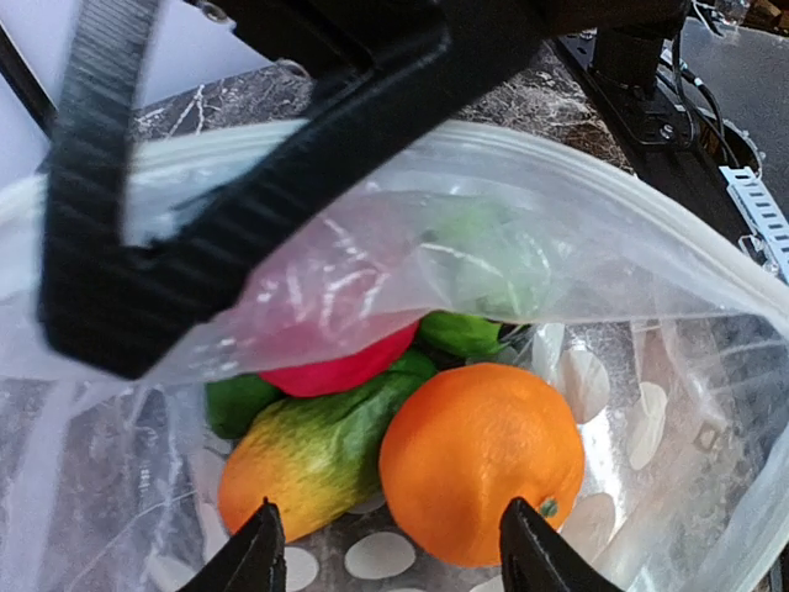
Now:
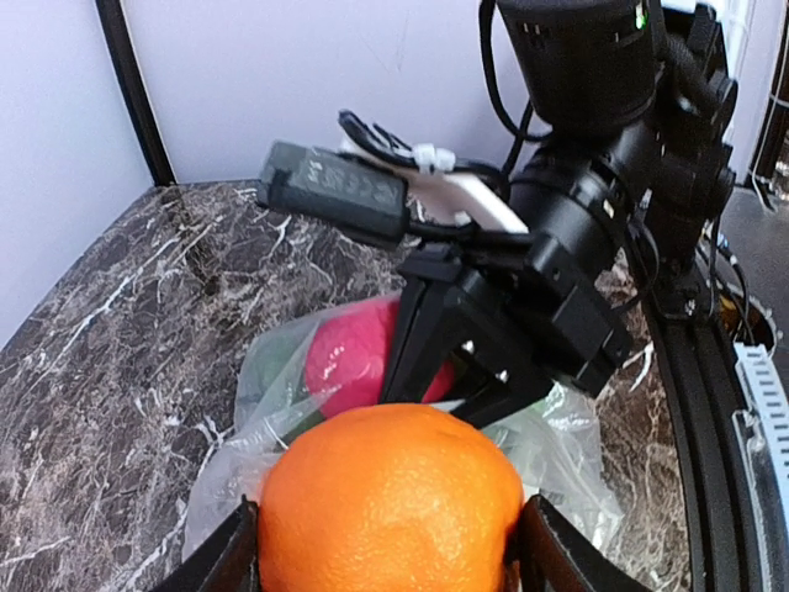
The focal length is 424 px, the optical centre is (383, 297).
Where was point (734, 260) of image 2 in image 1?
[699, 82]
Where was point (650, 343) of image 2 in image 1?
[633, 174]
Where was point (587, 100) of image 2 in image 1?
moved
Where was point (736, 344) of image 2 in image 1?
[722, 168]
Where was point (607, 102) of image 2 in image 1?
moved
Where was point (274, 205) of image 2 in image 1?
moved
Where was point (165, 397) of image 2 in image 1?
hidden
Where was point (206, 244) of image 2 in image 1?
hidden
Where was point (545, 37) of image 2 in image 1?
moved
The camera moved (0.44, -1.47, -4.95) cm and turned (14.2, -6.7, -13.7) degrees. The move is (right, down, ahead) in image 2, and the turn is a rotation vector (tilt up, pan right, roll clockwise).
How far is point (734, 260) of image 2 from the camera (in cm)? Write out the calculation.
In image 1: (699, 82)
Lens distortion: too large to triangulate
Estimated depth ≈ 32.7 cm
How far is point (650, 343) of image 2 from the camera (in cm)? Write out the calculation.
In image 1: (633, 174)
Lens distortion: too large to triangulate
Estimated depth ≈ 30.4 cm
